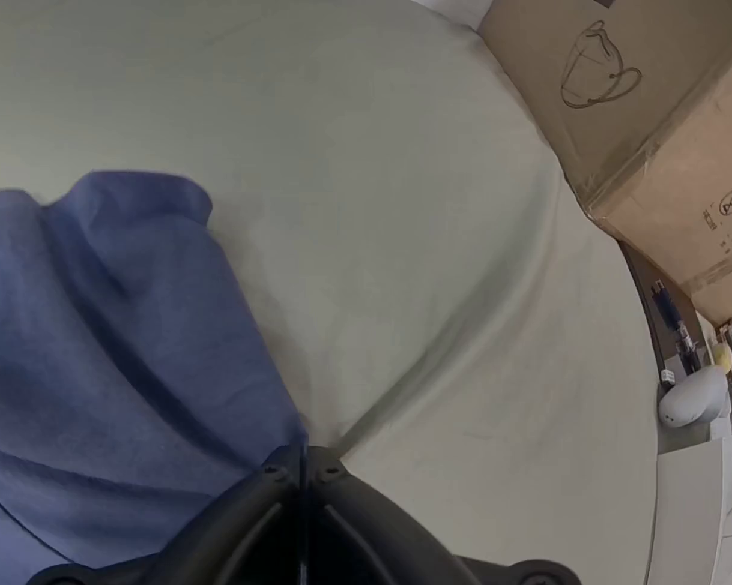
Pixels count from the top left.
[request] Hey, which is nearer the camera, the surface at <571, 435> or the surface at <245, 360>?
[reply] the surface at <245, 360>
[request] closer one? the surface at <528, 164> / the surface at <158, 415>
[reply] the surface at <158, 415>
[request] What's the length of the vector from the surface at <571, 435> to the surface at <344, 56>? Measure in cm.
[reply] 33.9 centimetres
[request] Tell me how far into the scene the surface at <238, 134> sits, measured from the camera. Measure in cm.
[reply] 17.1 centimetres
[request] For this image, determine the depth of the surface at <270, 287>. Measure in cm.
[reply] 13.6 centimetres
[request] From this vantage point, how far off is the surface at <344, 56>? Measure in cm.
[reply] 26.9 centimetres
